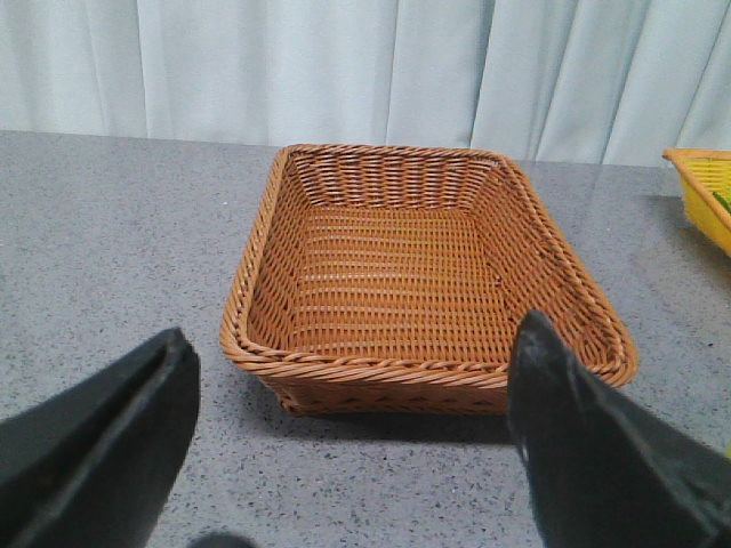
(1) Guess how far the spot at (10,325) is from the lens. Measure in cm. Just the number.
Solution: 40.7
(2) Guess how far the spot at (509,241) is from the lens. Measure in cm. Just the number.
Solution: 48.9
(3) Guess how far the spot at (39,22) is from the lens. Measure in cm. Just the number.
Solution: 66.9
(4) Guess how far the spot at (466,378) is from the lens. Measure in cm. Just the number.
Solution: 29.8
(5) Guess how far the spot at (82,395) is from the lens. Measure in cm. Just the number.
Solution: 7.9
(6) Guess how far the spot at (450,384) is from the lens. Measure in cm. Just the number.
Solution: 29.7
